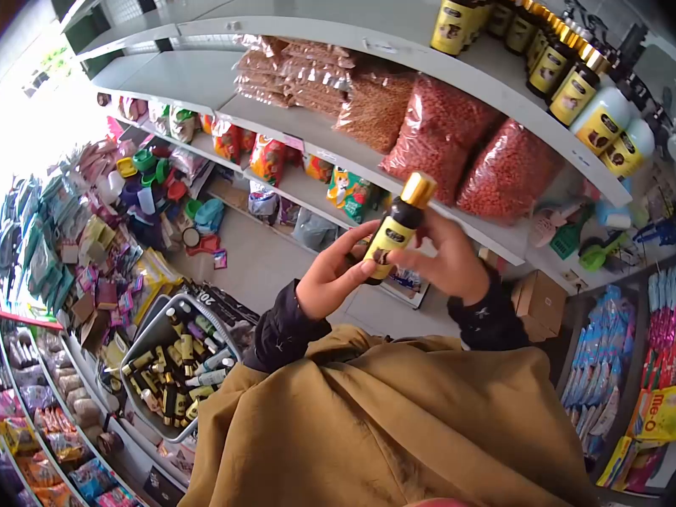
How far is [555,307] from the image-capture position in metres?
0.940

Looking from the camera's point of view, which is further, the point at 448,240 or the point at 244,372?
the point at 244,372

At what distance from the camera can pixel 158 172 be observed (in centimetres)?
114.1

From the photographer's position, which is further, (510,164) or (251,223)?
(251,223)

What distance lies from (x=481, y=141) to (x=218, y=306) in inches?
34.05

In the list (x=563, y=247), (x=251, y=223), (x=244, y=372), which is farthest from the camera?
(x=251, y=223)

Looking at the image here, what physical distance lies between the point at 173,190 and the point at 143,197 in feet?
0.653

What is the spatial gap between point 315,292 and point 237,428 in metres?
0.164

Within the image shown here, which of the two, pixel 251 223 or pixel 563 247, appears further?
pixel 251 223

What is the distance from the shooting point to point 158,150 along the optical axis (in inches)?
46.45

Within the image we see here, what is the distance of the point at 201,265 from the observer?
1.326m

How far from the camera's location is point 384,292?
1.289m

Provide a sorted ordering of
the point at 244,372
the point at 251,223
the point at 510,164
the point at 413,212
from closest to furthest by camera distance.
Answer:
the point at 413,212 → the point at 244,372 → the point at 510,164 → the point at 251,223

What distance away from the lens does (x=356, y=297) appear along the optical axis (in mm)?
1314

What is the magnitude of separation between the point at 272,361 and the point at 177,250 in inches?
52.74

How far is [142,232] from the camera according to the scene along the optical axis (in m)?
1.132

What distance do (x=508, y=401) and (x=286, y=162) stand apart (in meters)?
0.898

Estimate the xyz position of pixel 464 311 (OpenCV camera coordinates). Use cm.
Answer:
(16.3, 7.4, 30.3)

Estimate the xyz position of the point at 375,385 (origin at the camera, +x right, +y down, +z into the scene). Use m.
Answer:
(0.035, 0.126, 0.225)

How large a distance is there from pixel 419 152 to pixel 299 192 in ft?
1.636

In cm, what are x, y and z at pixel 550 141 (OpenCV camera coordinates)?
(27.0, -14.7, 22.9)

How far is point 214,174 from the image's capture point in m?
1.377

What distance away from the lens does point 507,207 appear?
42.4 centimetres
